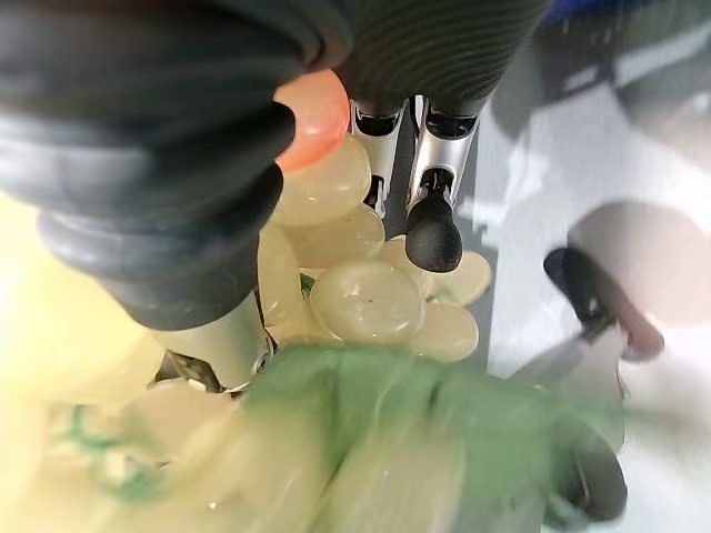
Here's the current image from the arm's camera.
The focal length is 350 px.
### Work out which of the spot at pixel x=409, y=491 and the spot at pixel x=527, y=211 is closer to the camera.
The spot at pixel x=409, y=491 is nearer the lens.

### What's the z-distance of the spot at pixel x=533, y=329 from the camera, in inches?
26.9 inches, roughly.

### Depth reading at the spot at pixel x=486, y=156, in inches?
The camera is 24.4 inches from the spot at pixel x=486, y=156.

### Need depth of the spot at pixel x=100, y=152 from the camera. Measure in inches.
Approximately 1.7 inches.

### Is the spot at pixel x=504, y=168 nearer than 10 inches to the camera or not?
no

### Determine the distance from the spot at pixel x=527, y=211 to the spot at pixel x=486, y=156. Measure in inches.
About 4.7 inches apart.

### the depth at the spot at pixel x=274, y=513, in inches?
3.7 inches or so.

